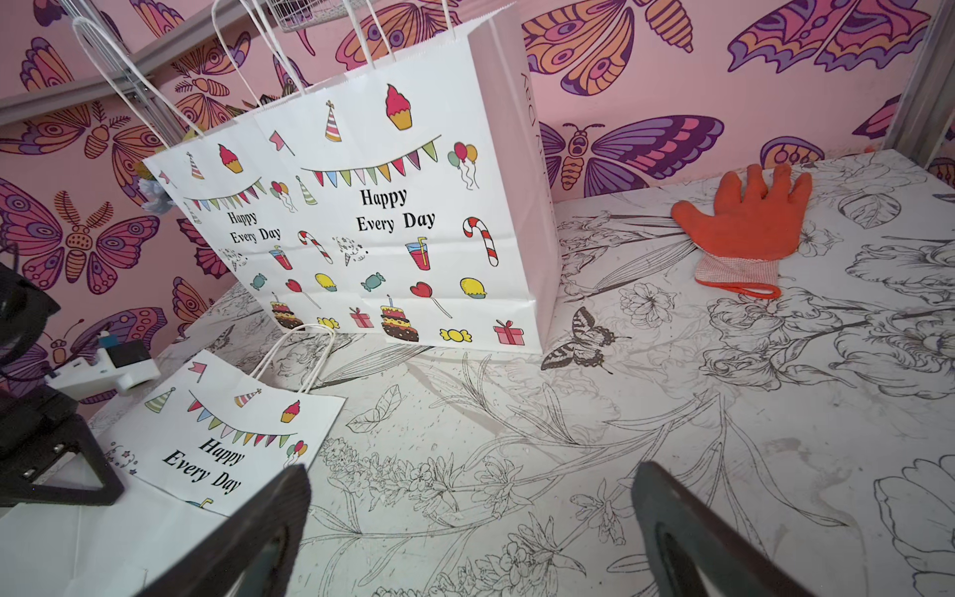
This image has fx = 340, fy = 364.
What direction should the gripper shift laterally to get farther from the glove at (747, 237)?
a: left
b: right
-> a
Will the fingertips stop short of the glove if the gripper is pushed forward 0.6 meters?
a: Yes
b: No
-> b
Is the claw right of the bag at (366, 197)?
a: Yes
b: No
-> a
To move toward the bag at (366, 197), should the gripper go up or down in the image?
a: down
b: up
-> b
Picture the gripper moving 0.1 meters forward the way it points: would its fingertips end up past the bag at (366, 197)?
a: No
b: Yes
-> a
